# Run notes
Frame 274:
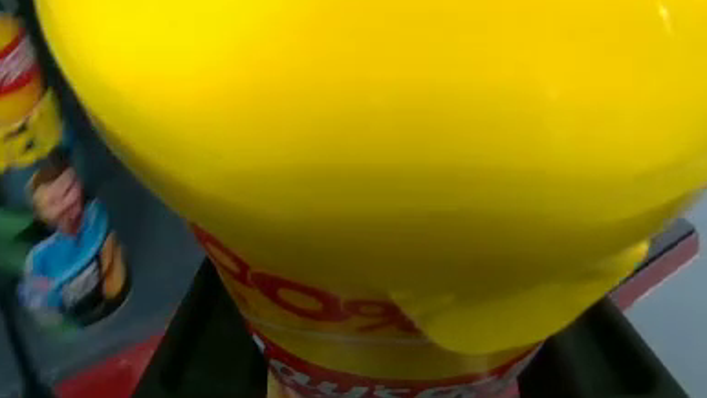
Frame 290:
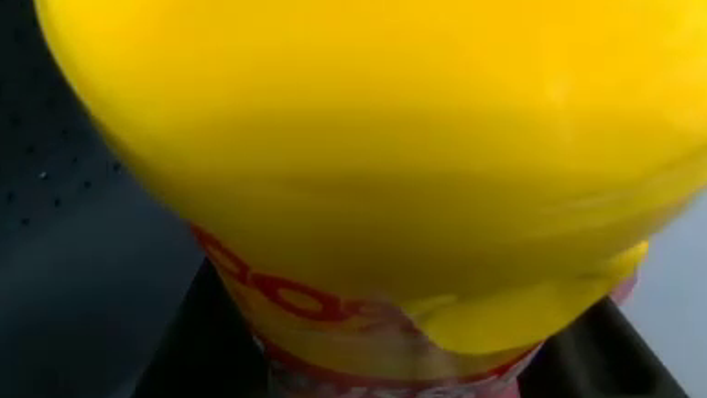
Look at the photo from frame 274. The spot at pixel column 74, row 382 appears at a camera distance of 31.0 cm.
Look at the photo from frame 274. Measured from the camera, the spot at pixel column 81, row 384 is 31.1 cm away.
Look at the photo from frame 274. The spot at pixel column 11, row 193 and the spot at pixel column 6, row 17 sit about 8.0 cm from each other.
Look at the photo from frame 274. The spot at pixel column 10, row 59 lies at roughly 25.0 cm from the camera.
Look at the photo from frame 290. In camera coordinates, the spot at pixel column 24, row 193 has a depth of 40.0 cm.
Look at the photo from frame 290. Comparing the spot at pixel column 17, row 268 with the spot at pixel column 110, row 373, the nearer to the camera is the spot at pixel column 110, row 373.
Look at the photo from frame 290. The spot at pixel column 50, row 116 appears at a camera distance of 39.1 cm.
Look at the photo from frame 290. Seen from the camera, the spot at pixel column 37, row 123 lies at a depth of 38.7 cm.
